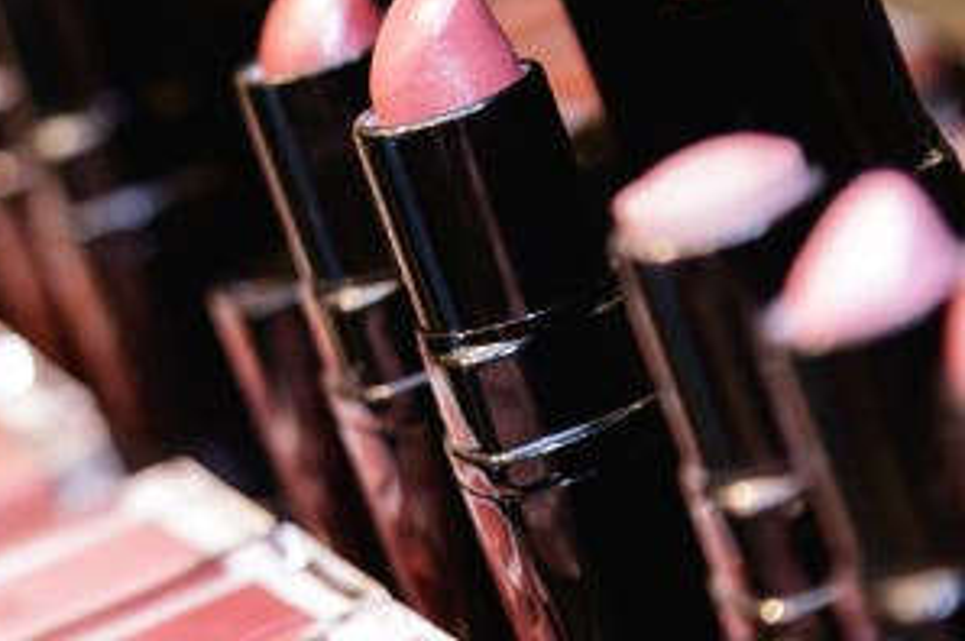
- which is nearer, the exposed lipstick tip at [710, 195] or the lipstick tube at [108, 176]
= exposed lipstick tip
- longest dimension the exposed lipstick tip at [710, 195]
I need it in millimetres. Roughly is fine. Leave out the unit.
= 18
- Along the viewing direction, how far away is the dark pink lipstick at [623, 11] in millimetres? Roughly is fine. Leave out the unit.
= 528
